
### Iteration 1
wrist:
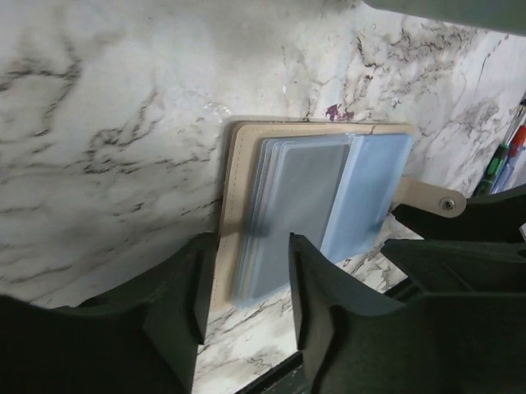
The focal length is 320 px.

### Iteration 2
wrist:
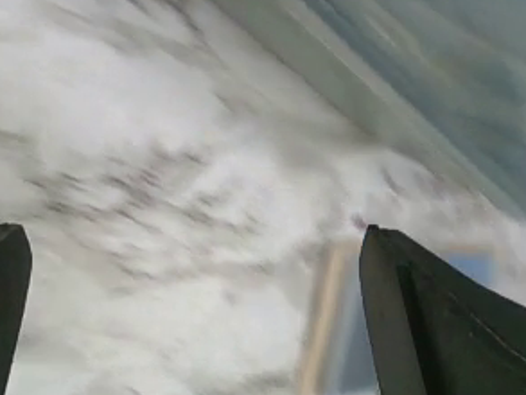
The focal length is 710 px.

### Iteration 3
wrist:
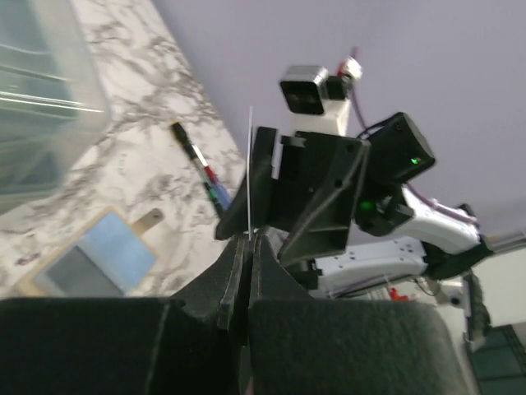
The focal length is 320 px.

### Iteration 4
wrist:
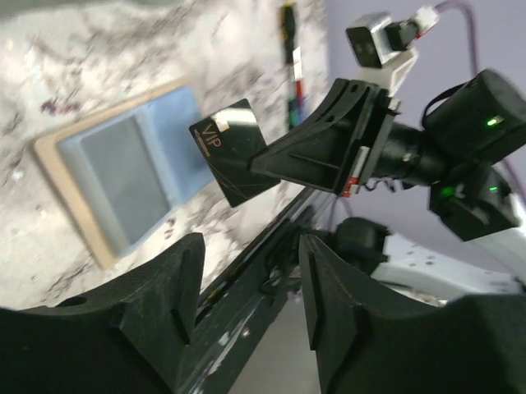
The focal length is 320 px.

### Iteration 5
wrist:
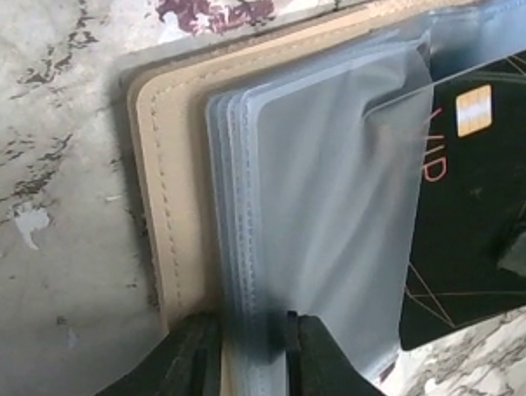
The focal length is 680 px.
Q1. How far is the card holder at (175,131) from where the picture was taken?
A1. 12.5 centimetres.

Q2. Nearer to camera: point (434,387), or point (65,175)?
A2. Point (65,175).

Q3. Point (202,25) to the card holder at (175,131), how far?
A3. 2.0 centimetres.

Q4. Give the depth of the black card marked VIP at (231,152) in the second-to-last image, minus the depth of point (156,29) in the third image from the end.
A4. -47.0 centimetres.

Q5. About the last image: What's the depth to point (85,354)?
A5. 13.7 centimetres.

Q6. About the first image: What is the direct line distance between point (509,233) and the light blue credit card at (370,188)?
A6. 12.7 centimetres.

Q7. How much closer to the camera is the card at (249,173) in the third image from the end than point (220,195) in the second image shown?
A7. 8.1 centimetres.

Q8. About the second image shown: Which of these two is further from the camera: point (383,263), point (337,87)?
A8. Point (337,87).

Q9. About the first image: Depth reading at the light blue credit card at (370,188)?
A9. 21.6 centimetres.

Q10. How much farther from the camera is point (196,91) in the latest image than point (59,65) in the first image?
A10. 3.7 centimetres.

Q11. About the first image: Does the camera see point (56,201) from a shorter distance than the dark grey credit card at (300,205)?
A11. Yes.

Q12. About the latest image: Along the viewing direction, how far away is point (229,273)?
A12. 14.0 centimetres.

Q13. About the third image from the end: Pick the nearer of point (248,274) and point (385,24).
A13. Point (248,274).

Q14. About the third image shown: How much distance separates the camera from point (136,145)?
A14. 54.5 centimetres.

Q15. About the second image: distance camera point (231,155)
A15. 38.1 centimetres.

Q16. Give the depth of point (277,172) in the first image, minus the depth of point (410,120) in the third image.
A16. -18.5 centimetres.

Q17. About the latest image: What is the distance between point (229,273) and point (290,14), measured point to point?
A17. 5.3 centimetres.

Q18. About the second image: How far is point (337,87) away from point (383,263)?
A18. 22.9 centimetres.

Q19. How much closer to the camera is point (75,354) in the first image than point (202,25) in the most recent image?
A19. 7.9 centimetres.

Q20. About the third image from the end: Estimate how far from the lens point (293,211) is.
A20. 31.7 centimetres.

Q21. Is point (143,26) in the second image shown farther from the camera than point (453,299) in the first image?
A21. Yes.

